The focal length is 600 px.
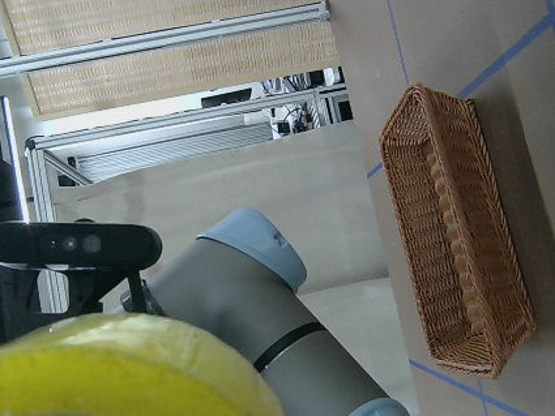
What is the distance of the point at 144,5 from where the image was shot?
1.729 meters

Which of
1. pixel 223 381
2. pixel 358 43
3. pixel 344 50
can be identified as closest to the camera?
pixel 223 381

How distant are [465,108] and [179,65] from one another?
4.083 ft

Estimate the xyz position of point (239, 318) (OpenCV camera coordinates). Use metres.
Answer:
(-0.025, 0.072, 0.392)

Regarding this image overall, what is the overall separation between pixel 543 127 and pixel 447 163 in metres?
0.117

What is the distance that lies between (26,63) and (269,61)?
0.756 metres

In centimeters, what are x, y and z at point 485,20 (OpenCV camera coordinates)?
(21.9, -19.9, 64.3)

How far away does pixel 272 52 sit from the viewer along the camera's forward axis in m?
1.808

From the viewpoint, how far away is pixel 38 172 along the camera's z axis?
192.0cm

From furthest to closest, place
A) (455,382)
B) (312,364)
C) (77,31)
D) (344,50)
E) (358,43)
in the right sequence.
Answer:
(77,31)
(344,50)
(358,43)
(455,382)
(312,364)

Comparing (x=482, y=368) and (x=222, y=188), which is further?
(x=222, y=188)

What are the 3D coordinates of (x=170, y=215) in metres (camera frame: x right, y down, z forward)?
(-0.332, 0.024, 1.857)

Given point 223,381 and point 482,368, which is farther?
point 482,368

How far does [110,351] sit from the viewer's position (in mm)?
130

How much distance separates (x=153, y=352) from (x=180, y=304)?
272 mm

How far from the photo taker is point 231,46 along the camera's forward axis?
1781 mm

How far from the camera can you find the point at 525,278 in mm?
667

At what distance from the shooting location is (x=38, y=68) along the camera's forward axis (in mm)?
1297

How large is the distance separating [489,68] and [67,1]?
139.8cm

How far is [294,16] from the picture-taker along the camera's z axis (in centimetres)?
131.2

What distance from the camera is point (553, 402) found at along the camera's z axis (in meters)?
0.667

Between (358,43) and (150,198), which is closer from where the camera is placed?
(358,43)

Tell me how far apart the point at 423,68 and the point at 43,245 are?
0.663 meters
